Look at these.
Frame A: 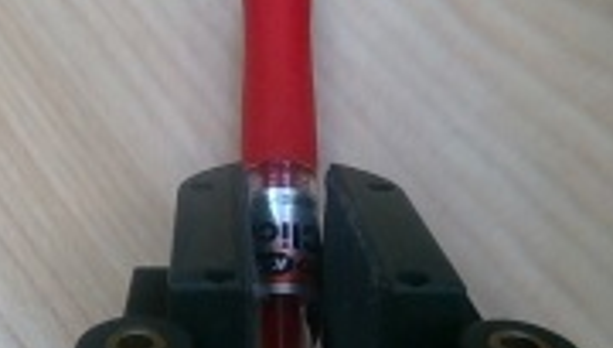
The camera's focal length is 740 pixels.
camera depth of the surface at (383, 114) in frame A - 132 millimetres
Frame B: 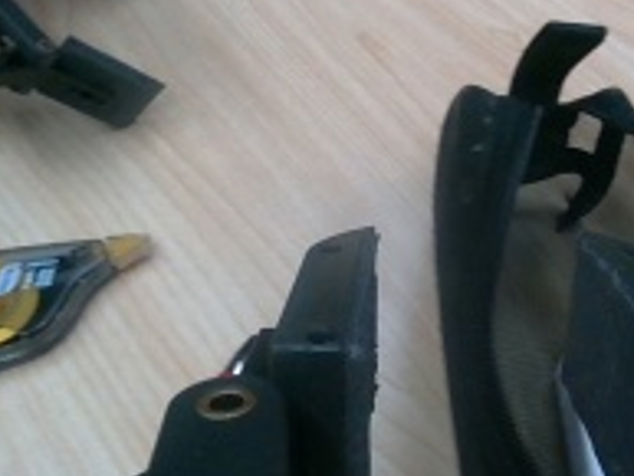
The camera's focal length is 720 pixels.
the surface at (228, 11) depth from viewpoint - 336 millimetres
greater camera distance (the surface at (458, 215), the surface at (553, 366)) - The surface at (553, 366)
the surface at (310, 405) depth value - 78 millimetres
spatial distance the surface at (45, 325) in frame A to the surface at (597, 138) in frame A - 98 millimetres
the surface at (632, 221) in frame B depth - 261 millimetres
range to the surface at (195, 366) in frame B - 228 millimetres
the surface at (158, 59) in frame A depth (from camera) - 129 millimetres
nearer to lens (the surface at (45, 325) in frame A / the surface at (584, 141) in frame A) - The surface at (45, 325) in frame A
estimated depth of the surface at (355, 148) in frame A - 127 millimetres
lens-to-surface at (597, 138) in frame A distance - 136 millimetres
